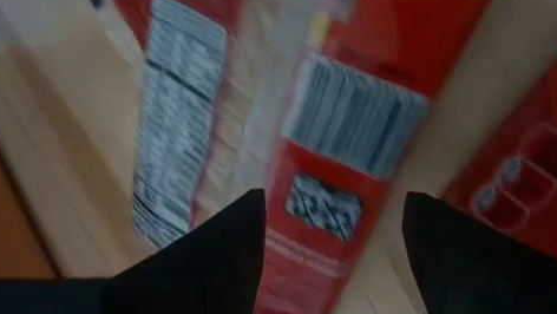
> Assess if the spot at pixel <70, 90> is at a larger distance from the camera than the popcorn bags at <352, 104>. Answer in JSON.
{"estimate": true}
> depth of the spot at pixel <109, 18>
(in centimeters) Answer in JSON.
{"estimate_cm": 18.0}
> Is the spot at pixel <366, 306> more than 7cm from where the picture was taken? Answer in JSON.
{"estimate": true}
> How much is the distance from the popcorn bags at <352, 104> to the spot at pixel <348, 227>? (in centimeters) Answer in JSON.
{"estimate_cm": 4.1}
